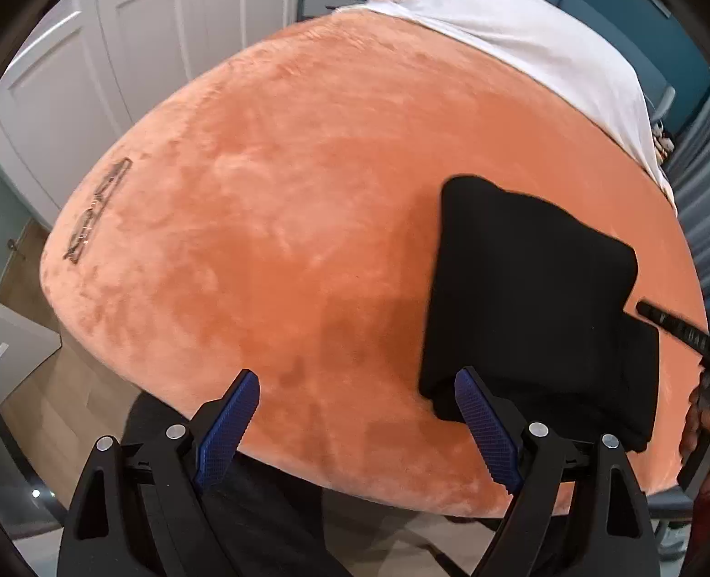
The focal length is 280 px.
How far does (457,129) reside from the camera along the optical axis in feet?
1.134

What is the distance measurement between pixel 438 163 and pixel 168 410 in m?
0.367

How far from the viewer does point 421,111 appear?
1.146 ft

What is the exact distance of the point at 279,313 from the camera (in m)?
0.200

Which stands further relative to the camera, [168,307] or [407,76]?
[407,76]

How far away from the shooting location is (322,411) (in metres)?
0.180

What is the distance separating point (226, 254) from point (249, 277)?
3.0cm

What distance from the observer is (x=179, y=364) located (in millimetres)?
174

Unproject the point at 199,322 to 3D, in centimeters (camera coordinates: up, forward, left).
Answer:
(-2.4, 18.7, 11.5)

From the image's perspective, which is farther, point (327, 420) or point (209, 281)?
point (209, 281)

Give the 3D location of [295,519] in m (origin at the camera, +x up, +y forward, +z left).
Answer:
(-0.194, 0.177, 0.051)

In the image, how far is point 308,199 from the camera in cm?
24.7

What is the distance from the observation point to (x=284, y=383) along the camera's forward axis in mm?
183

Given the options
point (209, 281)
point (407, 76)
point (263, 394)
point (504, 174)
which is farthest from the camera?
point (407, 76)

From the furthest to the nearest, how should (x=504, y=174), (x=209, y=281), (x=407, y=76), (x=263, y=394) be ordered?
(x=407, y=76) → (x=504, y=174) → (x=209, y=281) → (x=263, y=394)

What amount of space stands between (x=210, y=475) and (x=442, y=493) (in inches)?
7.31

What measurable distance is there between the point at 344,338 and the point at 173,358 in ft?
0.431

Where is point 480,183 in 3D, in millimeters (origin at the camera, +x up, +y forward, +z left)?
(100, 237, -118)

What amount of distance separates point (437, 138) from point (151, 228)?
0.348 metres

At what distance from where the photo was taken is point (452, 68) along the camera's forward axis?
472 mm

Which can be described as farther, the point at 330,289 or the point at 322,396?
the point at 330,289

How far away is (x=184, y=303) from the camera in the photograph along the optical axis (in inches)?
7.45

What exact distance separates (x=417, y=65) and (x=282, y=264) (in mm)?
529
